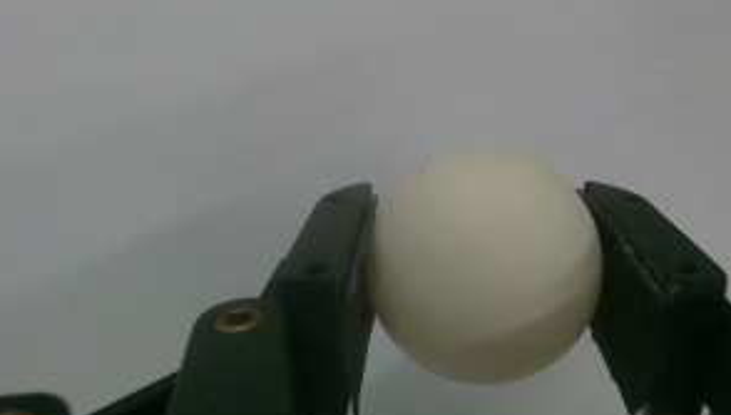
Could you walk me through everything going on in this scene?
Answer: A smooth, off-white round object is held between two dark gripper fingers. The left side of the gripper has a brass-coloured ring set into it. Behind it all is a plain, pale grey surface with soft shadows.
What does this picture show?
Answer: It shows a robotic gripper pinching a pale, ball-like object against a plain light background.
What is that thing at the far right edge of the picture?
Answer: A dark gripper finger
Pixel [36, 130] is how far from the camera? [millimetres] No need to be exact. Format: JSON
Answer: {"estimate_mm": 179}
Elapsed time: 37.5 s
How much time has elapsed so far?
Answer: The elapsed time is 37.5 seconds.
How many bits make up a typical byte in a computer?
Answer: Eight bits
Depth order question: does the small white ball seen at [483, 264] come after pixel [123, 272] going away from the camera? Format: JSON
Answer: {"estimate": false}
Tell me how far into the scene pixel [625, 257] sits, measured from the camera. [millimetres] No need to be exact. Format: JSON
Answer: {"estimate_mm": 66}
